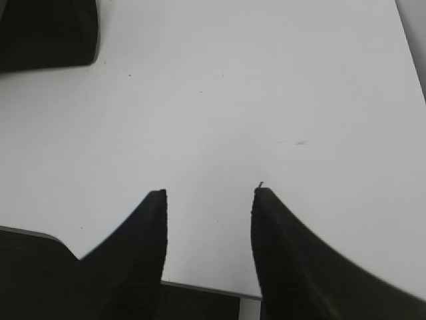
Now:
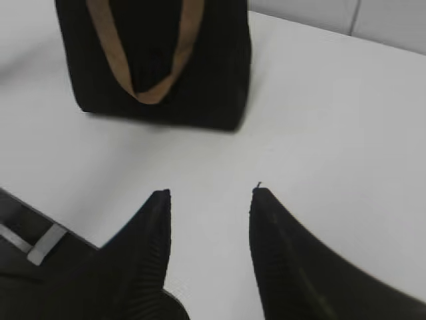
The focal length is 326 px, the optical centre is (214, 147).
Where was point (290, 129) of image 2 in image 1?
[173, 53]
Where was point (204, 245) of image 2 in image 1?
[102, 178]
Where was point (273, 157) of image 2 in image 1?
[160, 82]
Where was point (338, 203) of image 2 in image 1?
[226, 113]
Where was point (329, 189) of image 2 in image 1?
[217, 102]
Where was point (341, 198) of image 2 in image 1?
[229, 108]
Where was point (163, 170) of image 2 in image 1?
[41, 115]
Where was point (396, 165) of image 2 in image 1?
[272, 72]
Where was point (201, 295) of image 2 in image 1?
[107, 224]
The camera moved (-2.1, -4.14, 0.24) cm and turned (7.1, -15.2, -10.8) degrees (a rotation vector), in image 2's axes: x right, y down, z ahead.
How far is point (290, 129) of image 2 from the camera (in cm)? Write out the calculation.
Same point in image 1: (173, 53)
Lens distortion: small
With the camera's turn undone = (173, 53) rotated by (-7.1, 15.2, 10.8) degrees = (274, 97)
Shift in y = 97 - 129 = -32 px
Pixels from centre = 97 - 147 = -50 px
Depth = (focal length · move down - pixels from centre · move ahead) / shift = (326 · (-4.14) - (-50) · 0.24) / (-32) = (-1349.64 - (-12)) / (-32) = -1337.64 / (-32) = 41.8 cm
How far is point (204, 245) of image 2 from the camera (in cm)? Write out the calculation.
Same point in image 1: (102, 178)
Lens distortion: small
With the camera's turn undone = (102, 178) rotated by (-7.1, 15.2, 10.8) degrees = (184, 204)
Shift in y = 204 - 245 = -41 px
Pixels from centre = 204 - 147 = 57 px
Depth = (focal length · move down - pixels from centre · move ahead) / shift = (326 · (-4.14) - 57 · 0.24) / (-41) = (-1349.64 - 13.68) / (-41) = -1363.32 / (-41) = 33.3 cm
